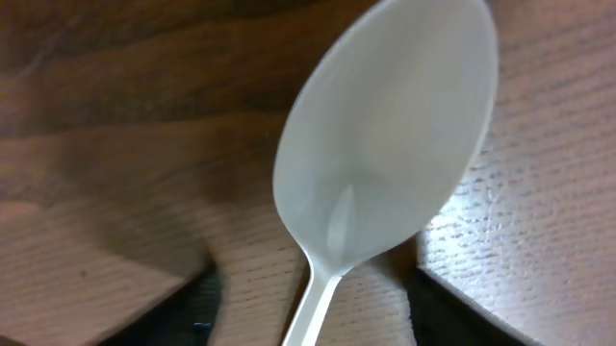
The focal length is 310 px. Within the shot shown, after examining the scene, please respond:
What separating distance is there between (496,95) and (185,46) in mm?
65

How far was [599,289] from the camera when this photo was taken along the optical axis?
0.325 feet

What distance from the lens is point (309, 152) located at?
2.87 inches

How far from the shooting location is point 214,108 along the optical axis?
0.223ft

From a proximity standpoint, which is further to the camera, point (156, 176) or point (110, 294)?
point (110, 294)

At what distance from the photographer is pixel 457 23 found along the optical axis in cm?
5.8

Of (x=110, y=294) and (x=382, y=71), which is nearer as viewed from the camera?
(x=382, y=71)

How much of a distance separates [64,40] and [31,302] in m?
0.091

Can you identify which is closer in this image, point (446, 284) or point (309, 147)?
point (309, 147)

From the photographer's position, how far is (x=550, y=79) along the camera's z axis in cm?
6.5

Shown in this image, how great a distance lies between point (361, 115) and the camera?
0.068 metres

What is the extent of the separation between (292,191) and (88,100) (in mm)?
49

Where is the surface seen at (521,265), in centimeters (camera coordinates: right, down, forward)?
(6.3, 2.8, 9.3)

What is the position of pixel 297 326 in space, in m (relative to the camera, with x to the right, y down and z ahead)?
(-0.004, 0.051, 0.104)

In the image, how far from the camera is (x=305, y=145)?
72 millimetres

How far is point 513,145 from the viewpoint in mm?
73

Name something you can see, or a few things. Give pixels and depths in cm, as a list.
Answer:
- white plastic spoon (386, 154): 7.4 cm

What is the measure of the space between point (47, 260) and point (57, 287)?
12mm
